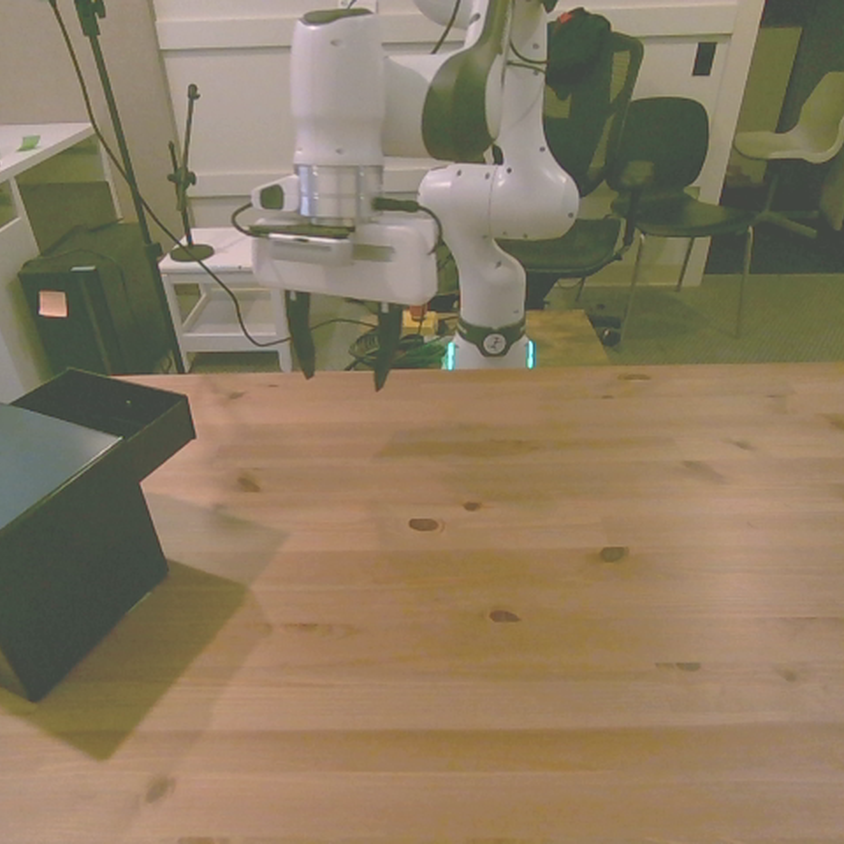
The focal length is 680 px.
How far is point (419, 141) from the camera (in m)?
0.66
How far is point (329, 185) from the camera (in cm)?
61.7
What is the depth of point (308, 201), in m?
0.63
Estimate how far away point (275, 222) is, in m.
0.67
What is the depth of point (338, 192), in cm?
62.0
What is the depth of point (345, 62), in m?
0.58
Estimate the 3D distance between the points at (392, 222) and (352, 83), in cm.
12.0
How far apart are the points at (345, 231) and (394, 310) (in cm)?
8.9
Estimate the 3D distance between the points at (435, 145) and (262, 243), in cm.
19.7
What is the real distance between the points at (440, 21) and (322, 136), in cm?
30.3
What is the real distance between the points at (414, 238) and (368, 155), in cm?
8.5
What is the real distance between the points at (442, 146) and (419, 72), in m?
0.07
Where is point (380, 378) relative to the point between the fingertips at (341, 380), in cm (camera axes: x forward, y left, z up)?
-2.6, -4.2, 0.0
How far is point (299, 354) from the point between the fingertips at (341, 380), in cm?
5.4
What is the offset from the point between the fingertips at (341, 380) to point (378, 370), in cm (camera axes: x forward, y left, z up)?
-3.9, -4.1, 0.8
